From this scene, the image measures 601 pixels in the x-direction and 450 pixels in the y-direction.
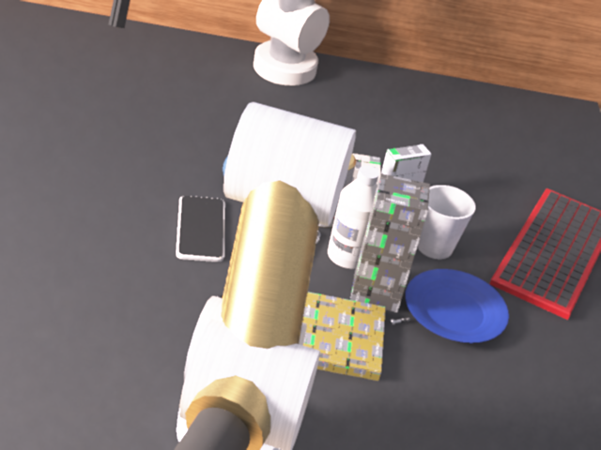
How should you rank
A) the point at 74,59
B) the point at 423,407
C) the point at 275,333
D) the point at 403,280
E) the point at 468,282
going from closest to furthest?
1. the point at 275,333
2. the point at 423,407
3. the point at 403,280
4. the point at 468,282
5. the point at 74,59

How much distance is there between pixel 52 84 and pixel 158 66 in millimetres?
213

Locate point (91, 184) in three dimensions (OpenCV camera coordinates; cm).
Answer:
(-33.6, -6.6, 162.4)

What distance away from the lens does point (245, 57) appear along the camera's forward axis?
6.601 ft

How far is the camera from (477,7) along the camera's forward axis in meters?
1.985

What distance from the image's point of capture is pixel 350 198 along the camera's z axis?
1497 millimetres

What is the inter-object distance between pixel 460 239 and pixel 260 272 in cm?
71.0

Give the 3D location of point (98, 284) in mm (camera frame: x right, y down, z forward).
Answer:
(-291, 86, 1449)

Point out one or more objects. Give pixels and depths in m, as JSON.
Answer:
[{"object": "phone", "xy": [201, 229], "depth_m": 1.567}, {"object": "keyboard", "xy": [552, 254], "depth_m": 1.647}]

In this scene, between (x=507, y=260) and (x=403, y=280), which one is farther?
(x=507, y=260)

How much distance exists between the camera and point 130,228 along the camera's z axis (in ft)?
5.104

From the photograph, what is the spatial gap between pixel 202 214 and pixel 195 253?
96 mm

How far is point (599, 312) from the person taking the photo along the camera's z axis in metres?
1.574

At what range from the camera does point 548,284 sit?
1.581 metres

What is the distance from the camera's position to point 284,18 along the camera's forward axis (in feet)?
6.183

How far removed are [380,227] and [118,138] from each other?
555 millimetres

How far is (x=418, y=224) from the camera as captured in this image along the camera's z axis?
1397 mm

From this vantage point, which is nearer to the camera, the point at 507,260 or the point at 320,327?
the point at 320,327
